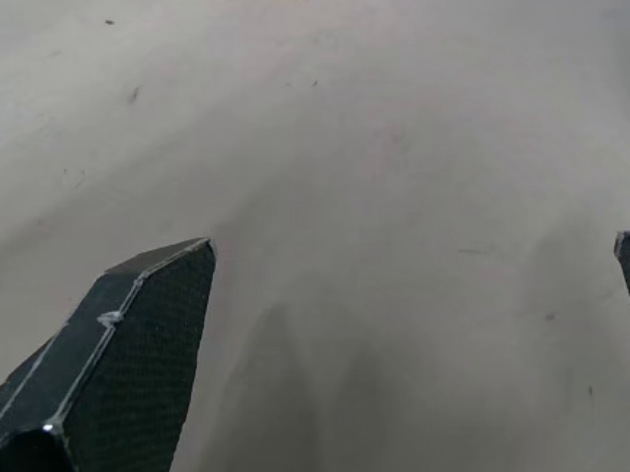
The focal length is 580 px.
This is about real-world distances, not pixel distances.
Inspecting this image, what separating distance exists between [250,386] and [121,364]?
0.05 metres

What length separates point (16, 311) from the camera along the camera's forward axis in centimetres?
12.8

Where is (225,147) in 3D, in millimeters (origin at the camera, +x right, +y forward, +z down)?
(-24, 154, -24)

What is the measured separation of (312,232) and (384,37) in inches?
3.21

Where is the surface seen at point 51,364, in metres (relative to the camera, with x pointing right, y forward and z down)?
(-0.028, 0.066, 0.014)

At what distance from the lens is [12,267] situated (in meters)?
0.14

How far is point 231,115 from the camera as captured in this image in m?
0.16

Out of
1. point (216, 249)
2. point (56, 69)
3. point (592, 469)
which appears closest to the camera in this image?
point (592, 469)

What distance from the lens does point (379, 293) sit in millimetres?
122

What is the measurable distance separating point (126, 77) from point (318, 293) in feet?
0.32

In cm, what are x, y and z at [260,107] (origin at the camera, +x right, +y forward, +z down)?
(-1.5, 16.3, -3.7)

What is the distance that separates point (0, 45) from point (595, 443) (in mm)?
204

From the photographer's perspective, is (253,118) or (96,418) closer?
(96,418)

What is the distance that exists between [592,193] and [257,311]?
0.08 metres

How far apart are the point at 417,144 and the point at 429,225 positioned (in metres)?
0.03

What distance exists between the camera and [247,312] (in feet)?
0.40

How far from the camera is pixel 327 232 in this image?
0.438ft

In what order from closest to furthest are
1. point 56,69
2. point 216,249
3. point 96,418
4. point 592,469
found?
1. point 96,418
2. point 592,469
3. point 216,249
4. point 56,69

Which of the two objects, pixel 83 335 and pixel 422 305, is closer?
pixel 83 335

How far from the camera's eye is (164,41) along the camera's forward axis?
0.610 ft

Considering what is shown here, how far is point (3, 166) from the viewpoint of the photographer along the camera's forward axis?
0.16 metres

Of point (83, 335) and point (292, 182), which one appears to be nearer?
point (83, 335)

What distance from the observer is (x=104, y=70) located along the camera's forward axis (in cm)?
17.9
